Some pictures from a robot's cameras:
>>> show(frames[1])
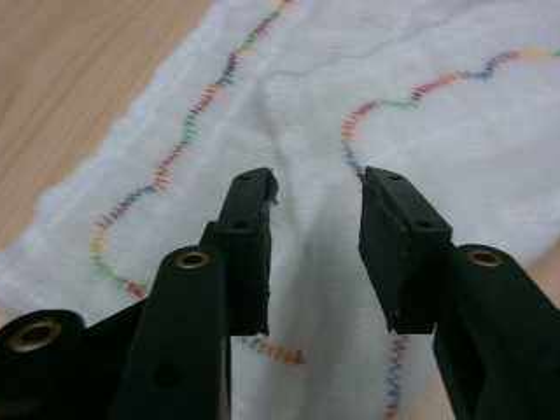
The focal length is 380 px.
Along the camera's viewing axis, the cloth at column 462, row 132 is 15.5 centimeters out.
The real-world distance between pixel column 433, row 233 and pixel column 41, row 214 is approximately 14.3 centimeters.
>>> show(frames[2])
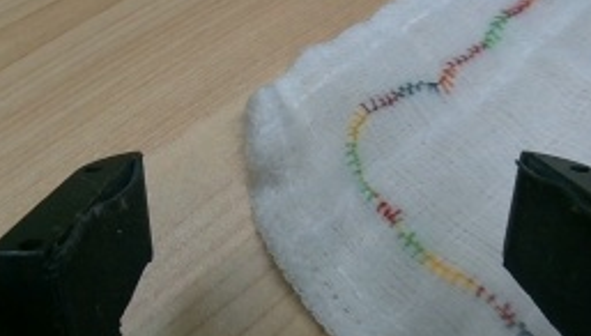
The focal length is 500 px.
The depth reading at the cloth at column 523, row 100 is 14.8 centimeters.
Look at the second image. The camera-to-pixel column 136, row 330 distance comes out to 11.2 centimeters.
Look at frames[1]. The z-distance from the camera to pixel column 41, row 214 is 14.8 centimeters.
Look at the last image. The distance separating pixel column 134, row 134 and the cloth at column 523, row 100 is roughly 11.2 centimeters.
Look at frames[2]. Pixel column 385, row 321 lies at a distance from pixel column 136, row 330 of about 5.7 centimeters.
